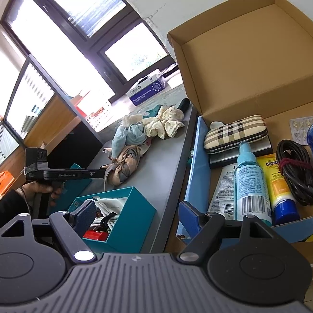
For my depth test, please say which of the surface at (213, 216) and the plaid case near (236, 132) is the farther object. the plaid case near (236, 132)
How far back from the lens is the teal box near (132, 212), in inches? 8.3 in
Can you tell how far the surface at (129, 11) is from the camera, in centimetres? 105.1 cm
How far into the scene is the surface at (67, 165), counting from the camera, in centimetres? 57.9 cm
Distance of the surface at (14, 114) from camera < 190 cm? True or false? true
